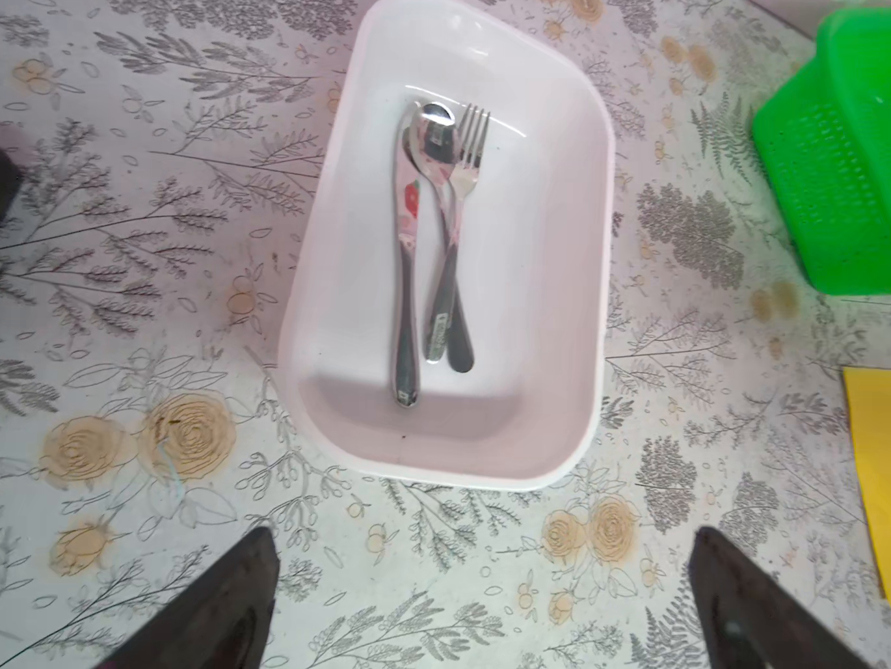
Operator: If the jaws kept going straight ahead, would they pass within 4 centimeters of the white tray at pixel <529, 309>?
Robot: no
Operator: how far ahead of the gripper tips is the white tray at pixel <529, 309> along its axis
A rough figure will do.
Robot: 8 inches
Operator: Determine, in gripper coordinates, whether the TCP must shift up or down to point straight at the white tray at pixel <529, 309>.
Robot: down
